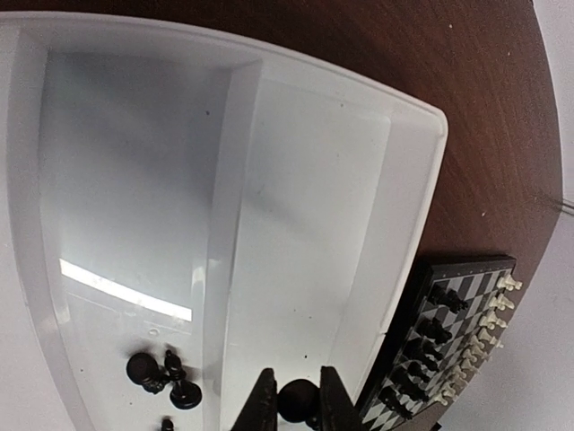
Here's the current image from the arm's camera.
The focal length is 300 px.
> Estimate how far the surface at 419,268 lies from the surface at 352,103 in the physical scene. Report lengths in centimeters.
about 15.5 centimeters
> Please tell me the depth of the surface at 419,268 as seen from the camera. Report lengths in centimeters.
about 23.9 centimeters
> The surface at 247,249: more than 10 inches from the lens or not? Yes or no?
no
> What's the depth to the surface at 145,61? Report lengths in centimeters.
about 9.6 centimeters
